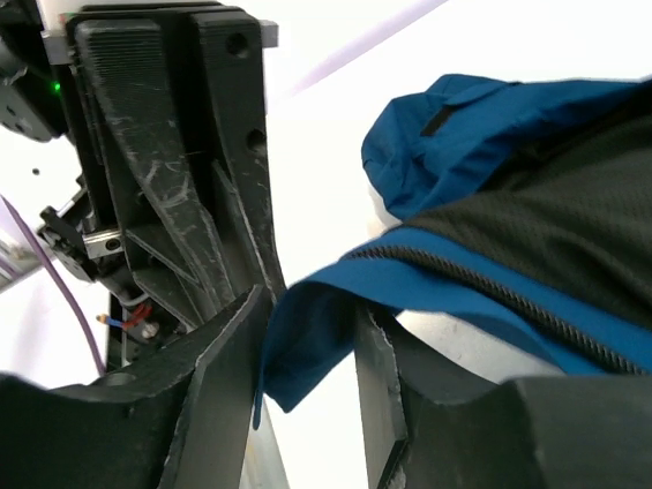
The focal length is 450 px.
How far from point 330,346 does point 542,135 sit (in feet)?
0.630

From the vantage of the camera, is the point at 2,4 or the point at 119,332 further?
the point at 119,332

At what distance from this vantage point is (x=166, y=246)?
171 mm

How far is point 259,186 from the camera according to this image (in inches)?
6.35

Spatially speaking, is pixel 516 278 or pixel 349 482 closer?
pixel 516 278

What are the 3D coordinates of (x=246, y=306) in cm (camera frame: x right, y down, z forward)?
(-2.2, 1.7, 12.3)

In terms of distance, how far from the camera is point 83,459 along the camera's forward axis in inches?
1.84

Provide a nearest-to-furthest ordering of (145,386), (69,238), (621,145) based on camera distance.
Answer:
(145,386) < (621,145) < (69,238)

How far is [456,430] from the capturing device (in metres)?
0.045

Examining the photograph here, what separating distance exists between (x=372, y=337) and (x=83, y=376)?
49.0 centimetres

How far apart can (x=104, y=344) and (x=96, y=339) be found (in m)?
0.025

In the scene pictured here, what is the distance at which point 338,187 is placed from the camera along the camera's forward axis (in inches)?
20.71

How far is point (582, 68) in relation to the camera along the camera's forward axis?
18.76 inches

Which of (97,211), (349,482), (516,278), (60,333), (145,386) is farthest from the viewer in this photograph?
(60,333)

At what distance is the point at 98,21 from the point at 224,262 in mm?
85

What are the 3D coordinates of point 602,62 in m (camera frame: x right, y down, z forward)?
(0.290, -0.191, 0.469)

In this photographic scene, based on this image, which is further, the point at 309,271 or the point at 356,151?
the point at 356,151

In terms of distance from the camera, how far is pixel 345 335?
0.505 ft

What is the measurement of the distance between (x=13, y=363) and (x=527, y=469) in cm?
69.5

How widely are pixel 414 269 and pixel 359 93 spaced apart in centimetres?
57.4

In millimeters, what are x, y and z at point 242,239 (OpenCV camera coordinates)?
(-30, -2, 162)

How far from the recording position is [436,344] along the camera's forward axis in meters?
0.330

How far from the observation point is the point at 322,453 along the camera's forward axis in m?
0.308
